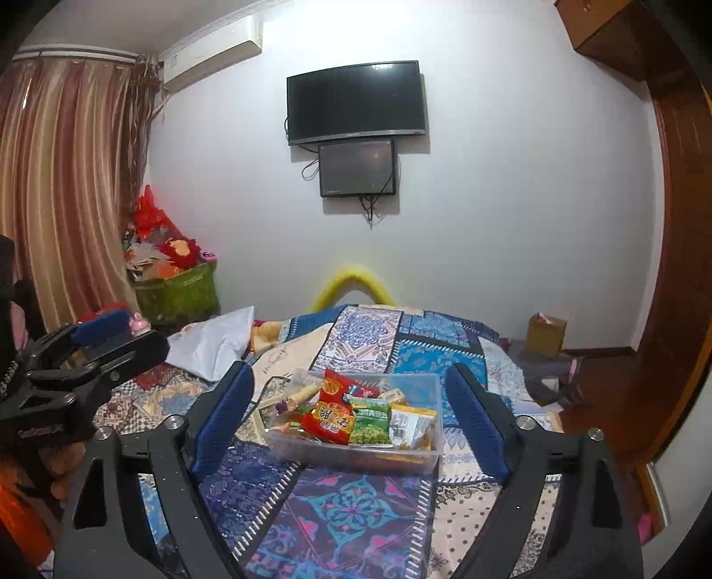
Say which is more distant from the camera: pixel 470,164 or pixel 334,386.
Pixel 470,164.
At which pixel can you see any box, and how far away, in cm?
356,459, 33.6 cm
